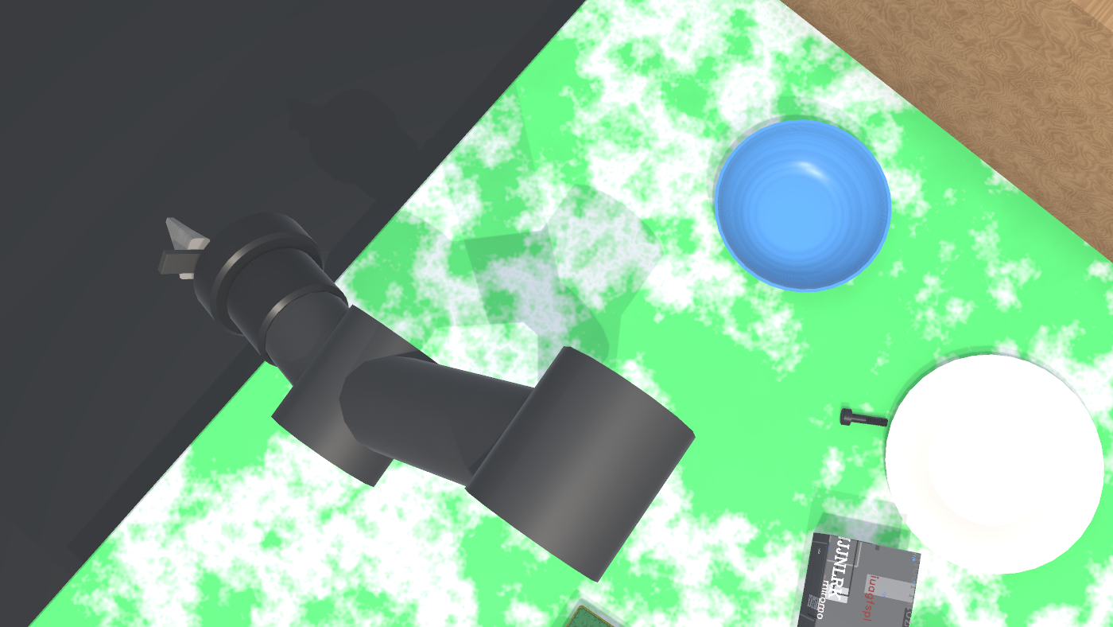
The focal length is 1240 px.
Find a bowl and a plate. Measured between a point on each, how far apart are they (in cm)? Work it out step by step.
Bowl: at (803, 206), depth ≈ 115.3 cm
Plate: at (994, 464), depth ≈ 111.6 cm
Offset in the image plane ≈ 28.7 cm
Depth offset = 115.3 - 111.6 = 3.7 cm
Distance = √(offset in the image plane² + depth offset²) = √(28.7² + 3.7²) = 28.9 cm
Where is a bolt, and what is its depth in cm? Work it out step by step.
Position in the image: (860, 418)
Edges: (841, 415), (887, 425)
Size in the image = √((887 - 841)² + (425 - 415)²) = 47 px
Actual size ≈ 4.3 cm
Depth = focal length × actual size / size in the image = 1240 × 4.3 / 47 = 113.4 cm
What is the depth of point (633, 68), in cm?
117.9
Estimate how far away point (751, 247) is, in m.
1.140
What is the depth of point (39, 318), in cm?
190.8
